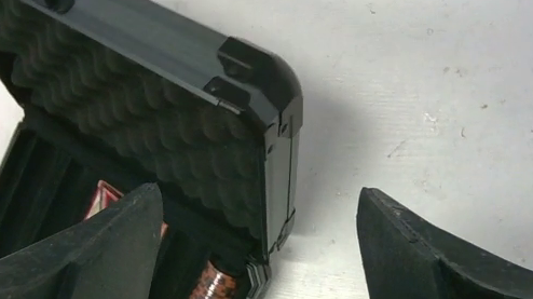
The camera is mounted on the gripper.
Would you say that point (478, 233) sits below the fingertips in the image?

yes

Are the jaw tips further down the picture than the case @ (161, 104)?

yes

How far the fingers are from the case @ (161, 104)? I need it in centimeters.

approx. 18.7 cm

